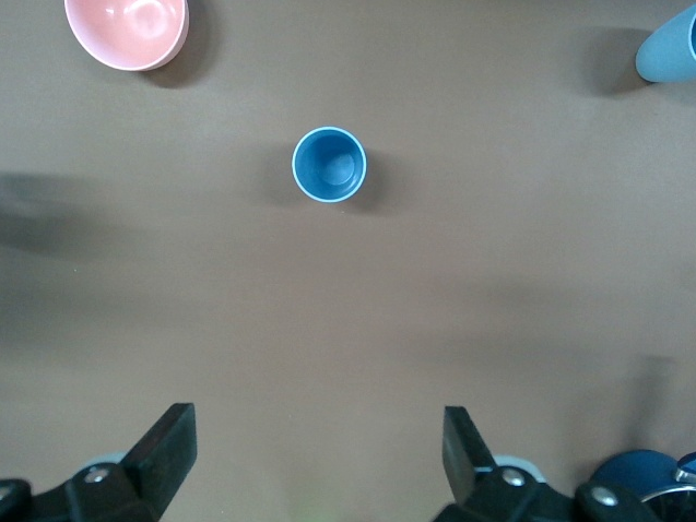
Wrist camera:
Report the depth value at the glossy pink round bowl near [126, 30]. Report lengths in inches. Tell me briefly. 20.0 in, roughly.
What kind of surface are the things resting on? They are on a plain, smooth greyish-beige surface.
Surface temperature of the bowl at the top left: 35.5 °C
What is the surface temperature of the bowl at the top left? The bowl's surface temperature is 35.5 °C.
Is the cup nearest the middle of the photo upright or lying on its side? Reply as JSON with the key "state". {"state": "upright"}
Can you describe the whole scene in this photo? A few pieces of tableware are spread out, with a pink bowl at the top left, a blue cup near the middle and another blue cup at the top right edge. Two black gripper fingers reach in from the bottom, and a dark blue object with a shiny metal rim is partly in view at the bottom right.
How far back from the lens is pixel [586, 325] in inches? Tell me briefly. It's 22.8 in away.
